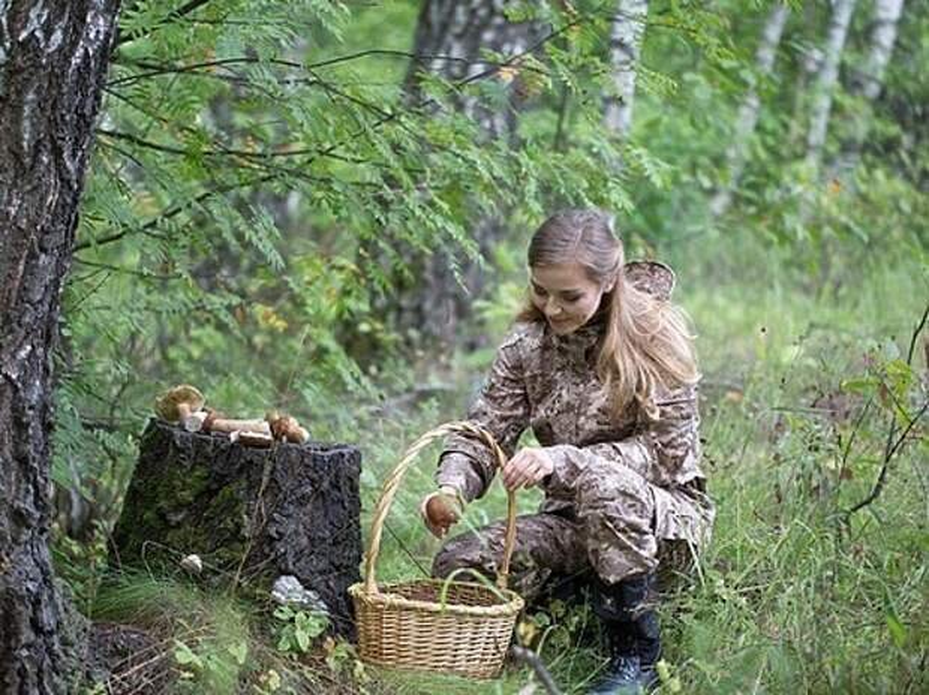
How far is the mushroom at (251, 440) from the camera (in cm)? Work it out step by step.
Edge pixels: (229, 437), (273, 441)
Physical size: about 11.8 cm
Size in the image = sqrt((273 - 229)^2 + (441 - 437)^2) = 44 px
Focal length: about 1480 px
Distance from the camera = focal length * physical size / size in the image = 1480 * 11.8 / 44 = 396.9 cm
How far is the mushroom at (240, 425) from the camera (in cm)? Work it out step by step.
Edge pixels: (203, 422), (270, 429)
Physical size: about 18.2 cm
Size in the image = sqrt((270 - 203)^2 + (429 - 422)^2) = 67 px
Distance from the camera = focal length * physical size / size in the image = 1480 * 18.2 / 67 = 402.0 cm
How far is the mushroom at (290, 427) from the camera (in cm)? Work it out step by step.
Edge pixels: (268, 426), (308, 433)
Physical size: about 11.0 cm
Size in the image = sqrt((308 - 268)^2 + (433 - 426)^2) = 41 px
Distance from the camera = focal length * physical size / size in the image = 1480 * 11.0 / 41 = 397.1 cm
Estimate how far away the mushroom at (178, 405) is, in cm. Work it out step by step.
Edge pixels: (155, 412), (207, 412)
Physical size: about 14.3 cm
Size in the image = 207 - 155 = 52 px
Distance from the camera = focal length * physical size / size in the image = 1480 * 14.3 / 52 = 407.0 cm
